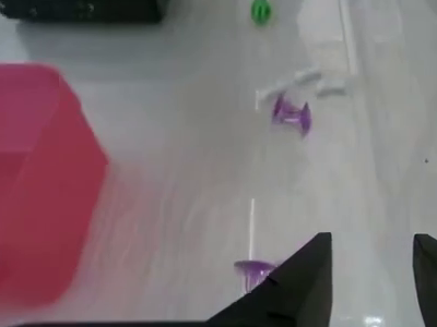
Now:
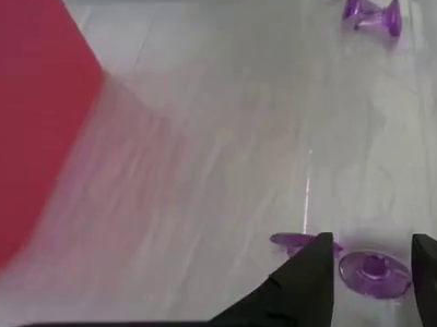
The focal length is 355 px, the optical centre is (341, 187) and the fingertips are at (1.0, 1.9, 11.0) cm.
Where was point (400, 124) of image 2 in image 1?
[311, 182]
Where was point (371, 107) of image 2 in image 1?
[293, 172]
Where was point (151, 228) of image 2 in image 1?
[154, 265]
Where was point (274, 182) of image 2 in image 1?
[234, 228]
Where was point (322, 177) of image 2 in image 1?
[265, 221]
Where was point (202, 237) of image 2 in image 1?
[189, 268]
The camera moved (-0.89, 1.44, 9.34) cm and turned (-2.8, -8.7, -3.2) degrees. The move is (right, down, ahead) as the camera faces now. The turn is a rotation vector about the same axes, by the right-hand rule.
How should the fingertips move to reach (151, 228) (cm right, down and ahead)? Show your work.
In image 1: (154, 265)
Lens distortion: small
Without the rotation = (154, 265) rotated by (2.8, 8.7, 3.2) degrees = (216, 234)
Parallax in x = 216 - 151 = 65 px
Pixels from centre = 216 - 341 = -125 px
Depth = (focal length * move right - pixels from centre * move ahead) / parallax = (355 * (-0.89) - (-125) * 9.34) / 65 = (-315.95 - (-1167.5)) / 65 = 851.55 / 65 = 13.1 cm
Right of the camera = (x - centre x) * depth / focal length = (151 - 341) * 13.1 / 355 = -7.0 cm
Down from the camera = (y - centre y) * depth / focal length = (228 - 187) * 13.1 / 355 = 1.5 cm
From the fingertips = (right, down, depth) - fingertips = (-7.0, 1.5, 13.1) - (1.0, 1.9, 11.0) = (-8.0, -0.4, 2.1) cm
Between the fingers? no
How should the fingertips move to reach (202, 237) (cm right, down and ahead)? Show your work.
In image 1: (189, 268)
Lens distortion: small
Without the rotation = (189, 268) rotated by (2.8, 8.7, 3.2) degrees = (247, 240)
Parallax in x = 247 - 202 = 45 px
Pixels from centre = 247 - 341 = -94 px
Depth = (focal length * move right - pixels from centre * move ahead) / parallax = (355 * (-0.89) - (-94) * 9.34) / 45 = (-315.95 - (-877.96)) / 45 = 562.01 / 45 = 12.5 cm
Right of the camera = (x - centre x) * depth / focal length = (202 - 341) * 12.5 / 355 = -4.9 cm
Down from the camera = (y - centre y) * depth / focal length = (237 - 187) * 12.5 / 355 = 1.8 cm
From the fingertips = (right, down, depth) - fingertips = (-4.9, 1.8, 12.5) - (1.0, 1.9, 11.0) = (-5.9, -0.1, 1.5) cm
Between the fingers? no
